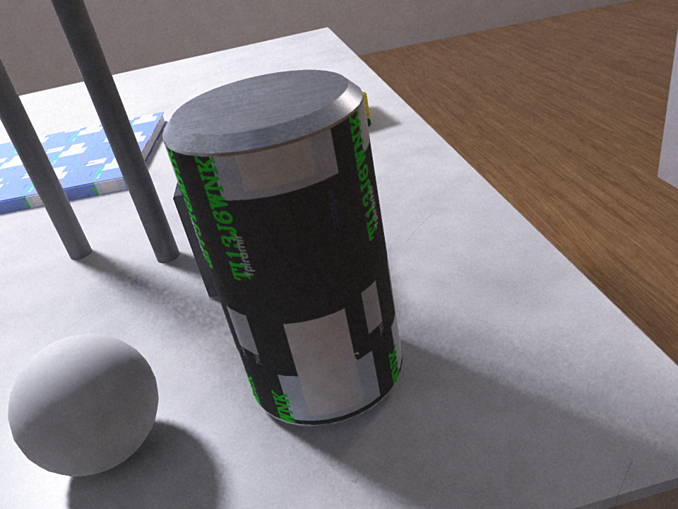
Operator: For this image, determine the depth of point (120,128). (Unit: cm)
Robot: 30.8 centimetres.
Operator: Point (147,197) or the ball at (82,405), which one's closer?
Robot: The ball at (82,405).
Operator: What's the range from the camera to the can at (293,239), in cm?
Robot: 17.6 centimetres.
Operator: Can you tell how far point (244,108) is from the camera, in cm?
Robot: 17.9 centimetres.
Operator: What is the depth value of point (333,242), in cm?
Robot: 18.1 centimetres.
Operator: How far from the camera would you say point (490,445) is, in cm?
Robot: 20.5 centimetres.
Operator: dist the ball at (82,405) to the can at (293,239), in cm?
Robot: 9.5 centimetres.
